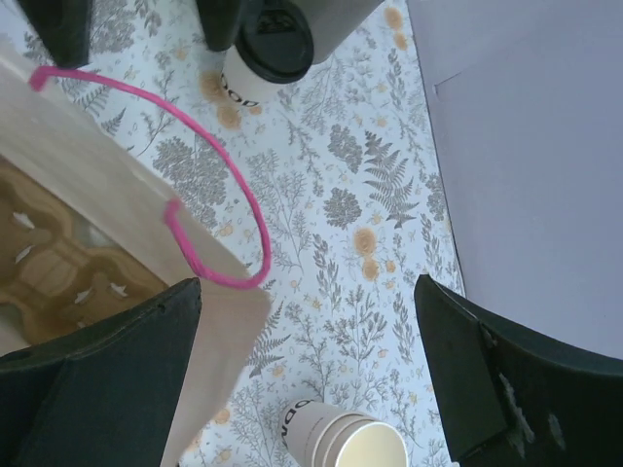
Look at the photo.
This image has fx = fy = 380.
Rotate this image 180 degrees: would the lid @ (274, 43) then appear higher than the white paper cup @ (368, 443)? No.
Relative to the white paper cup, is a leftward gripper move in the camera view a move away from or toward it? Away from.
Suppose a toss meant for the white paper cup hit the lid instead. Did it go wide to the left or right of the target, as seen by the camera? Left.
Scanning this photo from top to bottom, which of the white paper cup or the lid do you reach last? The white paper cup.
